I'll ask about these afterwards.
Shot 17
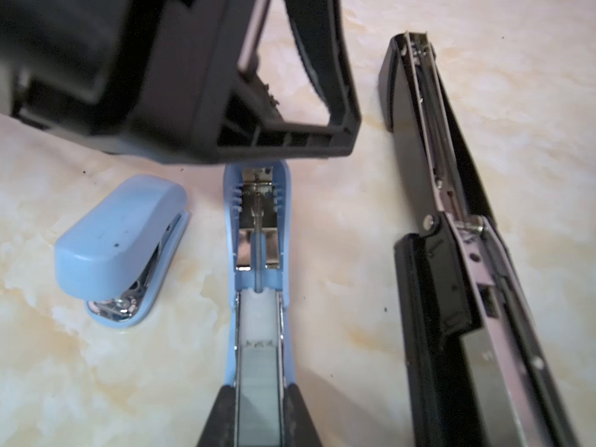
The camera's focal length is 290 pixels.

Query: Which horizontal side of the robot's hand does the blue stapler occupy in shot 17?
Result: Left.
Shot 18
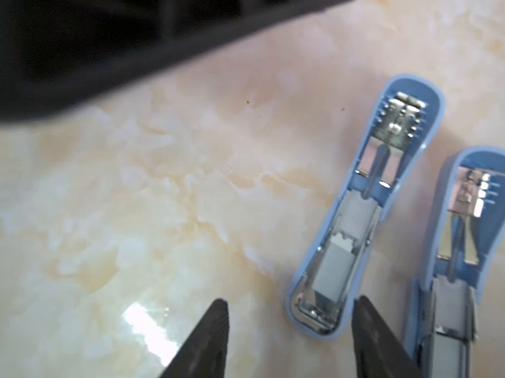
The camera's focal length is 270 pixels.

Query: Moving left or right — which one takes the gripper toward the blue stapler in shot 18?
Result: Right.
